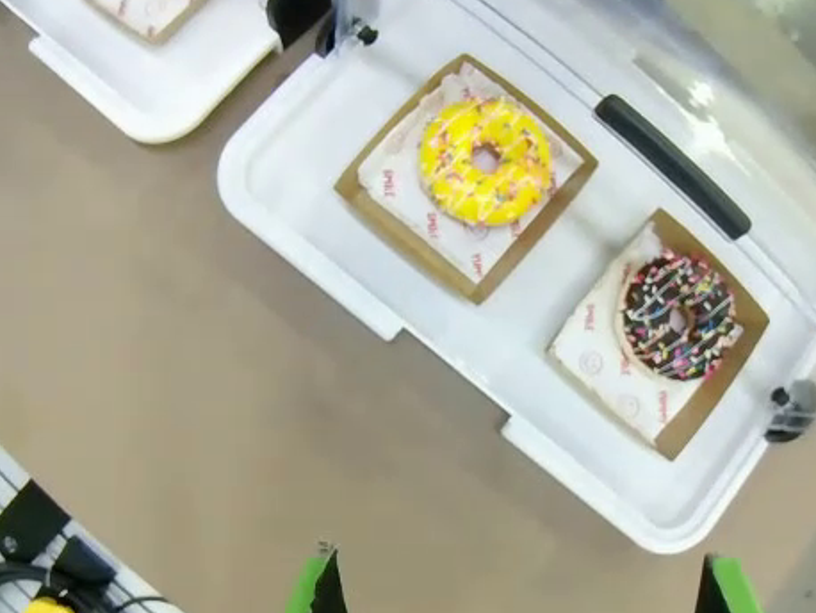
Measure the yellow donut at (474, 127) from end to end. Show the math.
True span: about 9.0 cm
Opposite edges: (420, 167), (548, 158)
Span in pixels = sqrt((548 - 420)^2 + (167 - 158)^2) = 128 px
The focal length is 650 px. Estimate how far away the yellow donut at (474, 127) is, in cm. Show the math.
Distance from the camera = focal length * true span / span in pixels = 650 * 9.0 / 128 = 45.7 cm
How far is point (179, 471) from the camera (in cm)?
42.9
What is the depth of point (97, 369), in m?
0.41
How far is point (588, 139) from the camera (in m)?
0.47
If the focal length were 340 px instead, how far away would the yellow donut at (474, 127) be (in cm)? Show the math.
Distance from the camera = focal length * true span / span in pixels = 340 * 9.0 / 128 = 23.9 cm
